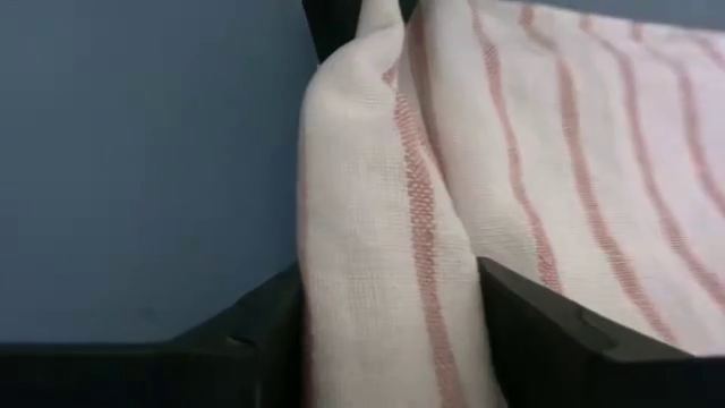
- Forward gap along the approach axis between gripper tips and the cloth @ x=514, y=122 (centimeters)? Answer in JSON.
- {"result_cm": 5.4}
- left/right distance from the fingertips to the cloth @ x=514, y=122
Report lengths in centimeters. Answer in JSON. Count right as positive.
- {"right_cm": 5.0}
